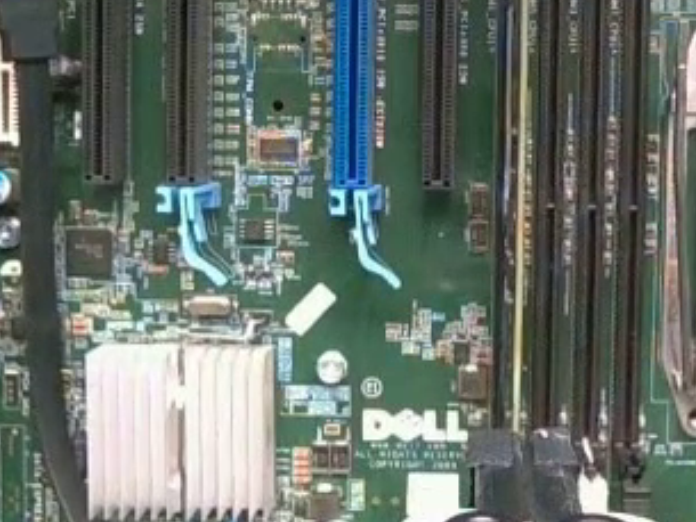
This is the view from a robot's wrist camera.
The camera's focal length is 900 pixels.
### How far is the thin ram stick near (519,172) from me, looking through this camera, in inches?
Around 9 in

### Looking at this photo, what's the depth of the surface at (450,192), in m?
Around 0.22 m

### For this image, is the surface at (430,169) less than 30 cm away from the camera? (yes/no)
Yes

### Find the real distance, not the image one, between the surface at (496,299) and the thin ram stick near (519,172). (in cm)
Around 3 cm

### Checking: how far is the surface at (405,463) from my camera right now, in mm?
Around 236 mm

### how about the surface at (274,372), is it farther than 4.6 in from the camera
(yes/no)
Yes

